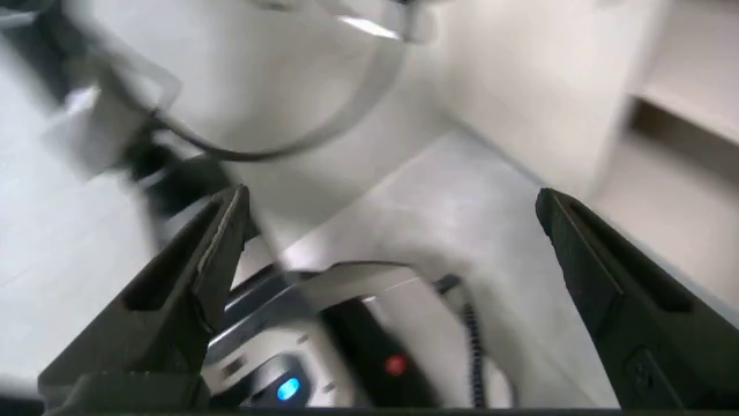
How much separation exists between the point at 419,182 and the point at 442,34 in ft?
1.244

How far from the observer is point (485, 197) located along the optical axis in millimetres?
924

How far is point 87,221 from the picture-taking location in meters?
0.687

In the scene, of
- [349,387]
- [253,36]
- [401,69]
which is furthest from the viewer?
[401,69]

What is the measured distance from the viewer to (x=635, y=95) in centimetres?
48.9

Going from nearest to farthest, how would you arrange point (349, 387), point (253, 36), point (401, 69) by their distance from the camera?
point (349, 387), point (253, 36), point (401, 69)

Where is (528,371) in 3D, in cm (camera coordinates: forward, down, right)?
(71.8, 31.0, 29.9)

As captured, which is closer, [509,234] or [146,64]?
[146,64]

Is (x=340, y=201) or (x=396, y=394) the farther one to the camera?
(x=340, y=201)

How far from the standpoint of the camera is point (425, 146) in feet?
3.431

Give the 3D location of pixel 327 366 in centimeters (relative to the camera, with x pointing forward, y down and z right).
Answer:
(47.0, 19.7, -5.3)

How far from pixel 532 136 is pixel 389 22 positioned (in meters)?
0.352

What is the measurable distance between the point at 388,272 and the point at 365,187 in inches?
12.63

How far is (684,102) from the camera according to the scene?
18.22 inches

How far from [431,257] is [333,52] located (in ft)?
1.626

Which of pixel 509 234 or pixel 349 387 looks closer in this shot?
pixel 349 387

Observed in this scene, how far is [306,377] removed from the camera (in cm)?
46.9

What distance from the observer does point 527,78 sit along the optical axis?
2.032 ft

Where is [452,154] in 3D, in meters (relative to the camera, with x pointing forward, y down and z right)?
(1.014, -0.142, 0.218)

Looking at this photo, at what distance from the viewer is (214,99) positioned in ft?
2.209

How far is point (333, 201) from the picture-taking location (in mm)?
1010

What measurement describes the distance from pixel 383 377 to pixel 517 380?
25.9 centimetres

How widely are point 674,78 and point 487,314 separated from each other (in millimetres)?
517
